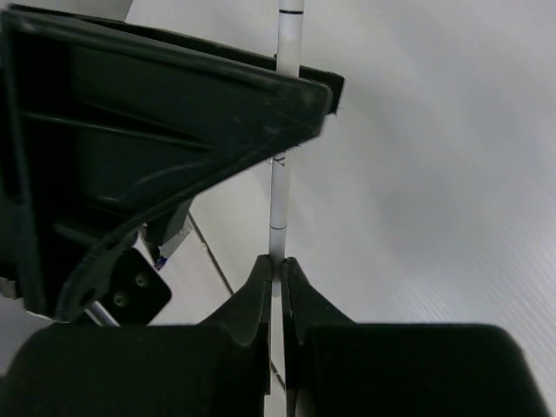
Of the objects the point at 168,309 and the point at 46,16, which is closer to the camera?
the point at 46,16

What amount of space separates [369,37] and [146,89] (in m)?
0.286

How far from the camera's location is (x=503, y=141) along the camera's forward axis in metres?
0.264

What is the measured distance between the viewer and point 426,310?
0.315m

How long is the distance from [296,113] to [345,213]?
0.897 ft

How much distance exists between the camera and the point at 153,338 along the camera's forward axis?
33 mm

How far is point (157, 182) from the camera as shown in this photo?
0.104m

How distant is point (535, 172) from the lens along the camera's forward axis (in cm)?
25.4

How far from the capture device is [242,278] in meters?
0.453

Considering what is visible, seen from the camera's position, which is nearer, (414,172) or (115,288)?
(115,288)

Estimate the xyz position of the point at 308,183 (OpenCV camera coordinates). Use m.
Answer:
(0.027, -0.032, 0.376)

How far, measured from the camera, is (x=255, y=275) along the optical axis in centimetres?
11.5

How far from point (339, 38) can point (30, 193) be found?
1.037ft

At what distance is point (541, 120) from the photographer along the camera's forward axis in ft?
0.816

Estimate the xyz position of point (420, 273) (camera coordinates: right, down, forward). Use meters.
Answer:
(0.126, 0.056, 0.314)

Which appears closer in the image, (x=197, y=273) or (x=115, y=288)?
(x=115, y=288)

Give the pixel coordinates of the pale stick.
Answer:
(278, 205)

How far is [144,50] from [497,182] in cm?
27.5
